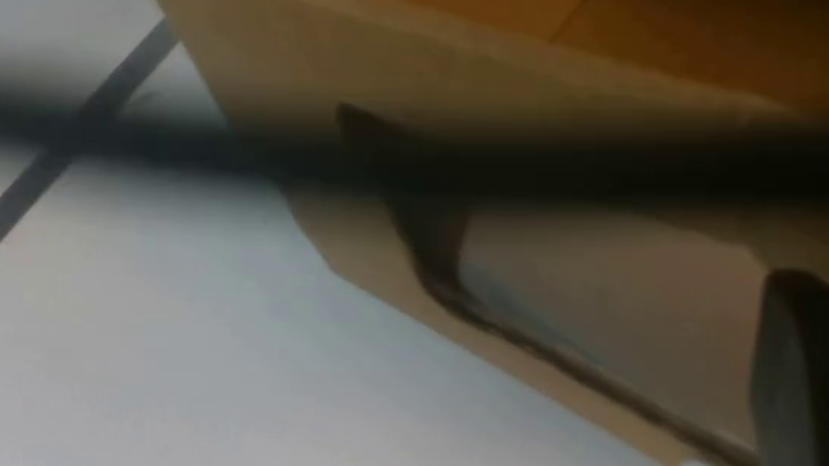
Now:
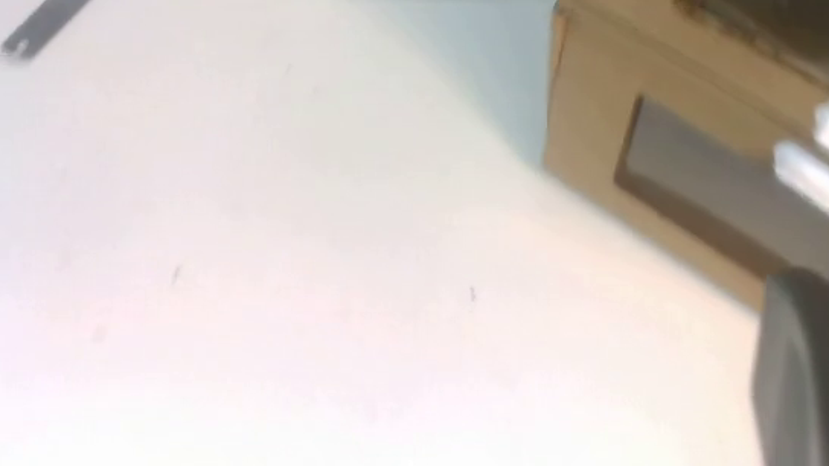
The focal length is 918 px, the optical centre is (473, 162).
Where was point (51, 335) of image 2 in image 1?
out of view
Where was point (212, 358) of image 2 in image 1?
out of view
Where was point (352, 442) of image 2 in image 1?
out of view
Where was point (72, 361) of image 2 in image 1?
out of view
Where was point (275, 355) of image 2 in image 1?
out of view
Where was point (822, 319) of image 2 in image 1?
on the gripper
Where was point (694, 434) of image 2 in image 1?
out of view
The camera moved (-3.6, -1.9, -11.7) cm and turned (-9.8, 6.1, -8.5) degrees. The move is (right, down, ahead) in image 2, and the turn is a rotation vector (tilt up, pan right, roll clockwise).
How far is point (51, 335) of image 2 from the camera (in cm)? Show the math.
In image 1: out of view, so can't triangulate
Estimated depth ≈ 49.4 cm
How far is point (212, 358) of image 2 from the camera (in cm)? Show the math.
In image 1: out of view, so can't triangulate
Estimated depth ≈ 48.4 cm
